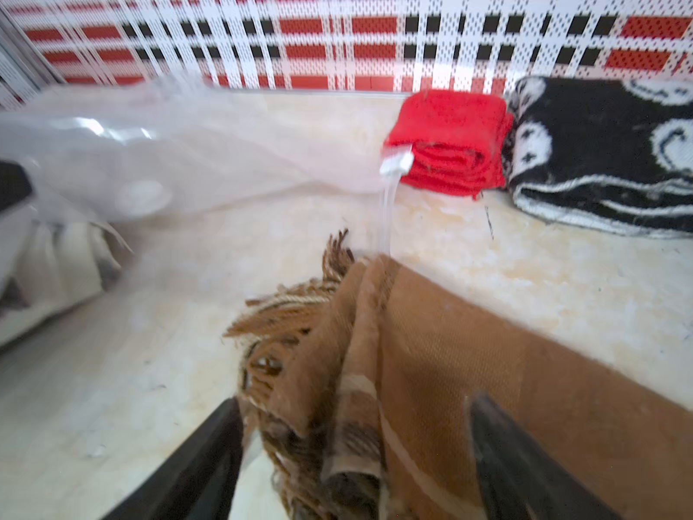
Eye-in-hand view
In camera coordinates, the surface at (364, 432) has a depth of 12.5 cm.
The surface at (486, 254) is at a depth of 26.8 cm.
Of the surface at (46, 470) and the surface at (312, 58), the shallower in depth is the surface at (46, 470).
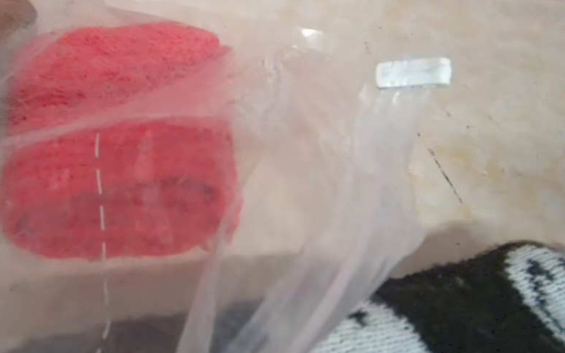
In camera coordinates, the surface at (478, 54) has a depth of 49.5 cm.
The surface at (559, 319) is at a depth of 26.7 cm.
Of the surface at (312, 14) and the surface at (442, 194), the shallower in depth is the surface at (442, 194).
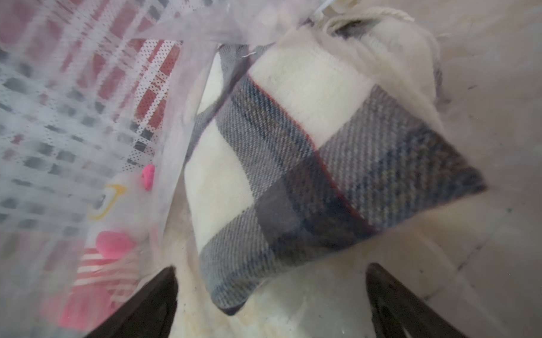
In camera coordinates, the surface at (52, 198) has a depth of 40.9 cm.
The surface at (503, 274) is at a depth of 8.6 cm.
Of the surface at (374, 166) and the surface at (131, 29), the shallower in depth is the surface at (374, 166).
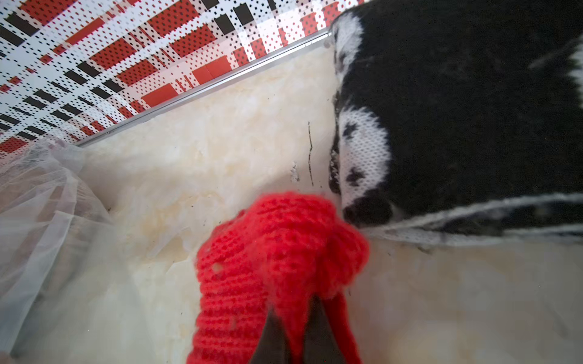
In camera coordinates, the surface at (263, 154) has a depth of 21.9 cm.
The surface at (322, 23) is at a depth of 28.6 cm.
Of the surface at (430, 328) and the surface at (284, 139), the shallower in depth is the surface at (430, 328).
